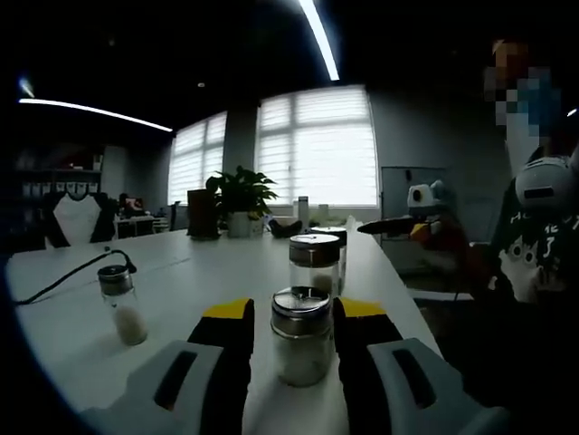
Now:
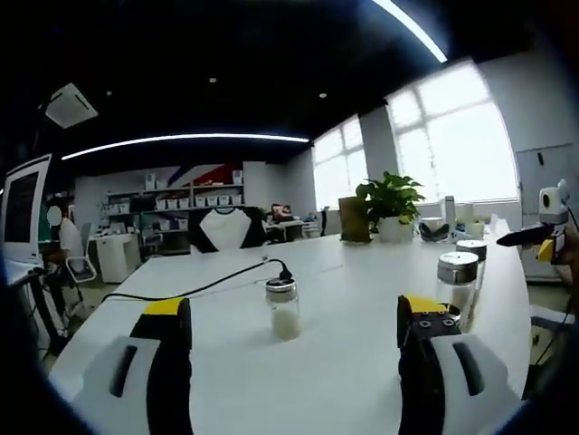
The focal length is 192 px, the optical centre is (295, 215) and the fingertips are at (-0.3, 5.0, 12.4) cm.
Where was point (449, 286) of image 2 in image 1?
[306, 269]
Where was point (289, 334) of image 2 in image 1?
[135, 337]
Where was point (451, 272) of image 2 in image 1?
[307, 252]
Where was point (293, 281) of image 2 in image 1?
[135, 273]
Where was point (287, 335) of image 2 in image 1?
[132, 338]
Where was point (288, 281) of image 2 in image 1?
[122, 270]
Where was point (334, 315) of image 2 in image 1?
[181, 311]
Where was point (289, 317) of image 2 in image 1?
[132, 315]
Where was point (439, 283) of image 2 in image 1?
[293, 266]
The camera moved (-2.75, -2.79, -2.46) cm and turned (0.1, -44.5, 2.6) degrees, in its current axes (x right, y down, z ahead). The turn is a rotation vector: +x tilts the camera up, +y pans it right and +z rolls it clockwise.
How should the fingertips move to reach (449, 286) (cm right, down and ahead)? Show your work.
Match in image 1: (306, 269)
Lens distortion: too large to triangulate
Depth by eye ≈ 14.7 cm
Right of the camera ≈ 16.6 cm
Down from the camera ≈ 7.7 cm
From the fingertips = (right, down, depth) - fingertips = (16.6, 7.7, 14.7) - (-0.3, 5.0, 12.4) = (16.9, 2.7, 2.3) cm
If I closed now, would that point be between the fingertips? no
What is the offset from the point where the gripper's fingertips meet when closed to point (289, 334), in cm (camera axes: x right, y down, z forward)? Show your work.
Match in image 1: (135, 337)
Lens distortion: too large to triangulate
Depth by eye ≈ 24.2 cm
Right of the camera ≈ -0.9 cm
Down from the camera ≈ 17.4 cm
From the fingertips = (right, down, depth) - fingertips = (-0.9, 17.4, 24.2) - (-0.3, 5.0, 12.4) = (-0.6, 12.4, 11.8) cm
If I closed now, would that point be between the fingertips? no
